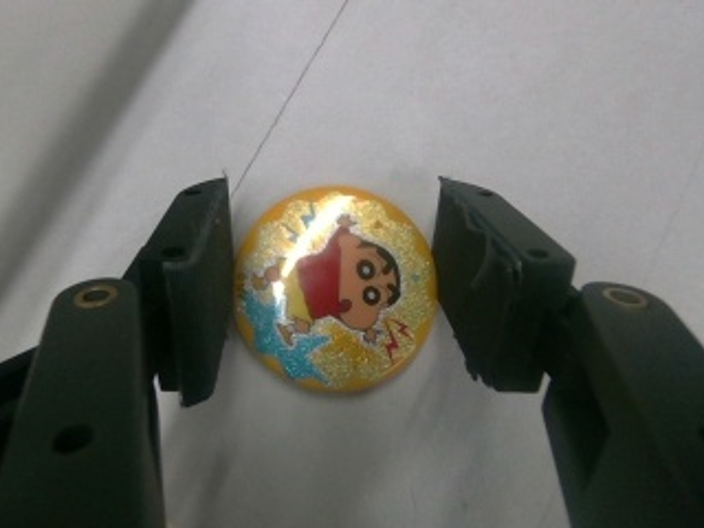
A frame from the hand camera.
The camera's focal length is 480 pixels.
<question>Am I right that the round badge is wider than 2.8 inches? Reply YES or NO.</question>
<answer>NO.</answer>
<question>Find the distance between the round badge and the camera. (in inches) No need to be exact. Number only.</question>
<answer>4</answer>
